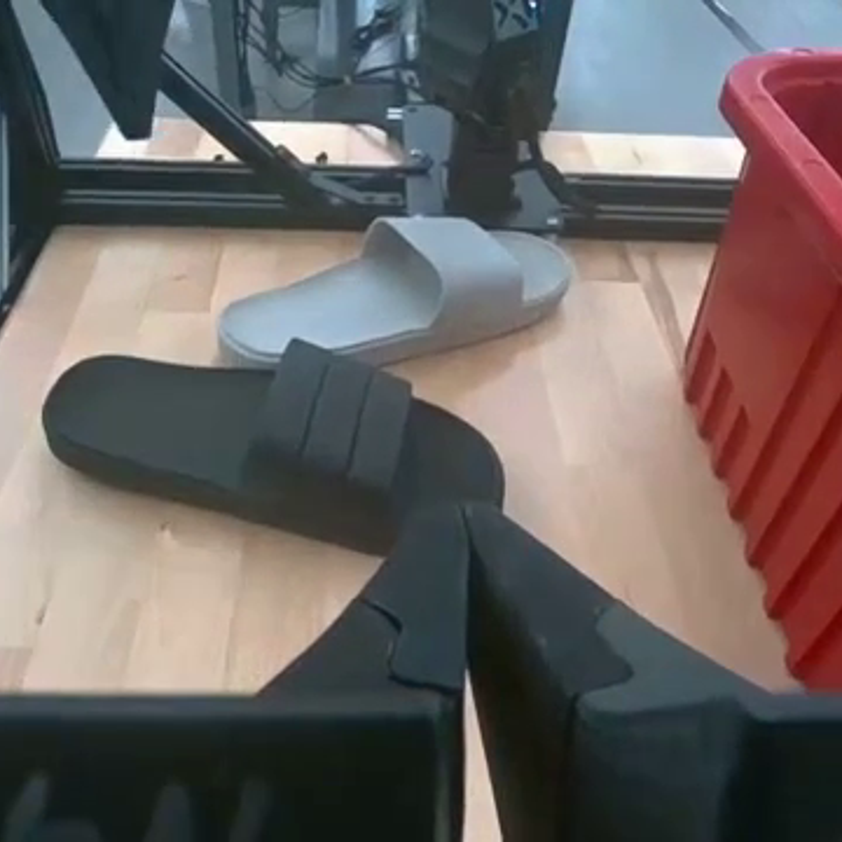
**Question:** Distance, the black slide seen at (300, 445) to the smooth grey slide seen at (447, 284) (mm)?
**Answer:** ~169mm

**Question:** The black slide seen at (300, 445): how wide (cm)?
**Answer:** ~10.1cm

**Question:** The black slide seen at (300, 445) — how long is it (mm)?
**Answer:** ~266mm

